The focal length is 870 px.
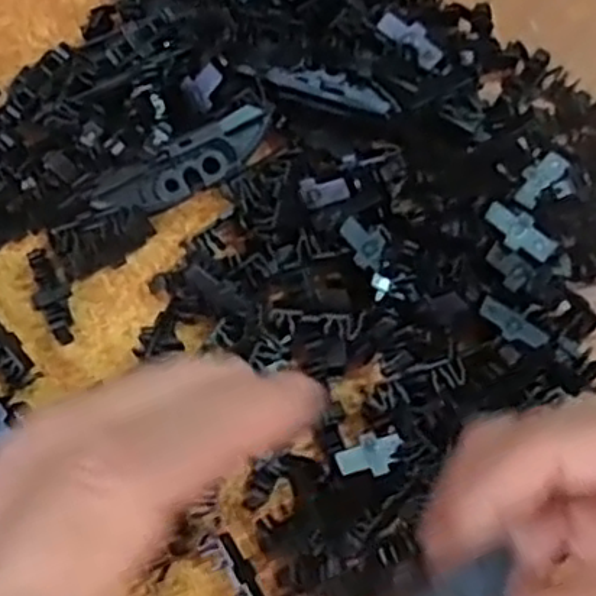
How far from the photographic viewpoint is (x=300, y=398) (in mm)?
159

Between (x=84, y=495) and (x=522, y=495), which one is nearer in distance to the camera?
(x=84, y=495)

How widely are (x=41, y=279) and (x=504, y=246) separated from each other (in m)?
0.162

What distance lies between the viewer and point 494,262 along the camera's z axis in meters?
0.307

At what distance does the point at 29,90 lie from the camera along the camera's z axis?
31.0cm

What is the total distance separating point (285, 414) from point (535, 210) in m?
0.191

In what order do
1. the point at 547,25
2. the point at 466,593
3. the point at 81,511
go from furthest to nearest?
the point at 547,25 > the point at 466,593 > the point at 81,511

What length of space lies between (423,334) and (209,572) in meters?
0.109

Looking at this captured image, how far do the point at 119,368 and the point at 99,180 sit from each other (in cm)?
6.6

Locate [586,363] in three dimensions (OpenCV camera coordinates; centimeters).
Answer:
(10.0, 2.3, 31.7)

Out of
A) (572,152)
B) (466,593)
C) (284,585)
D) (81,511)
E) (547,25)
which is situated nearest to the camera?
(81,511)

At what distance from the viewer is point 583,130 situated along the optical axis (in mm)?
349

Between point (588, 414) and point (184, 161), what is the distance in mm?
163

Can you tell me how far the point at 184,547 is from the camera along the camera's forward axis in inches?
11.06

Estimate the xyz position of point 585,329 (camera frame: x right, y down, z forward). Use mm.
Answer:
(100, 11, 318)

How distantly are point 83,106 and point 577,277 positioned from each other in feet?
0.623

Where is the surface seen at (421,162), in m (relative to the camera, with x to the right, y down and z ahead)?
(0.048, -0.053, 0.344)

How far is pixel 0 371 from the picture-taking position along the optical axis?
29.0 centimetres

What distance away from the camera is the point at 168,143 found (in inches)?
12.08

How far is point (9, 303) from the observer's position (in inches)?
11.98

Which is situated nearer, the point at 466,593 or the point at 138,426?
the point at 138,426

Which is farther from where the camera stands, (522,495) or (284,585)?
(284,585)

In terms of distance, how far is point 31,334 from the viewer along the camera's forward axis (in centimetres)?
30.1
